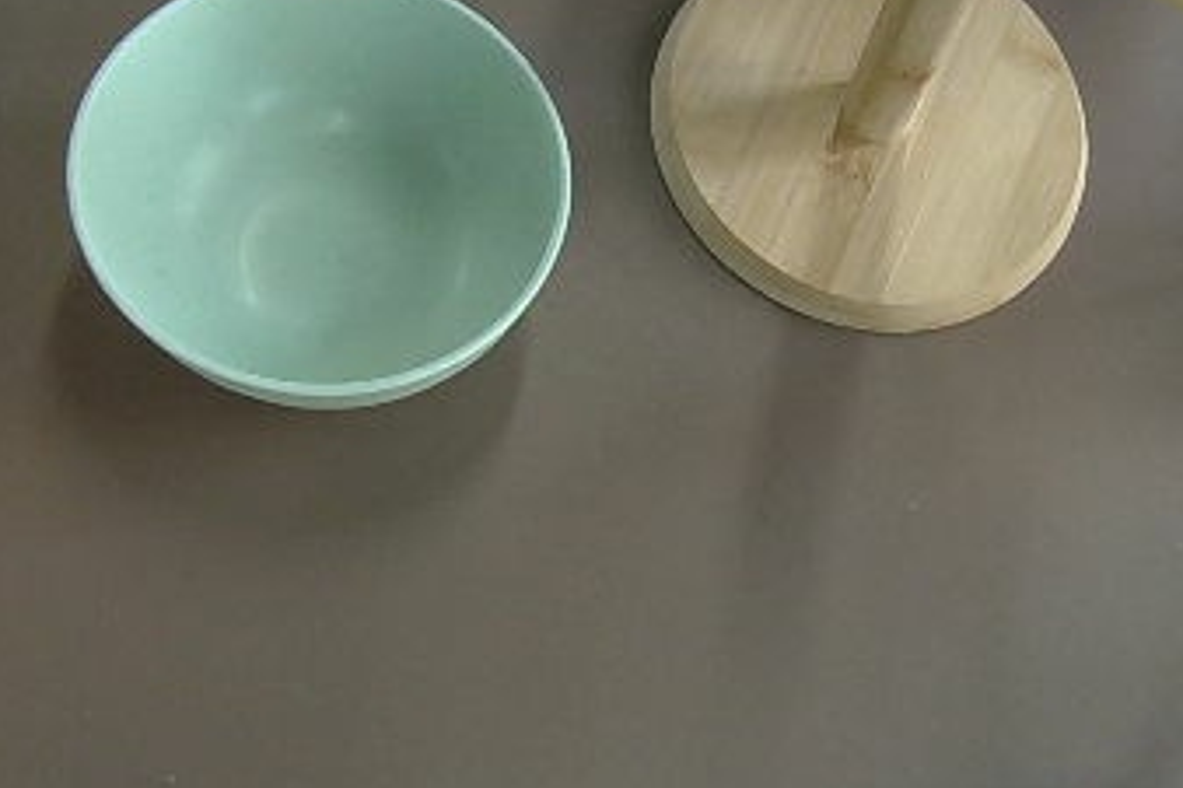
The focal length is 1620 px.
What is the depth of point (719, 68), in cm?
53.5
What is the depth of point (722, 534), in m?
0.494
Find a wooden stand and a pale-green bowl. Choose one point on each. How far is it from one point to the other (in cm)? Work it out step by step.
Wooden stand: at (869, 110), depth ≈ 51.9 cm
Pale-green bowl: at (316, 152), depth ≈ 49.4 cm
Offset across the image ≈ 17.1 cm
Depth offset = 51.9 - 49.4 = 2.5 cm
Straight-line distance = sqrt(offset across the image^2 + depth offset^2) = sqrt(17.1^2 + 2.5^2) = 17.3 cm
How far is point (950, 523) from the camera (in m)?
0.509
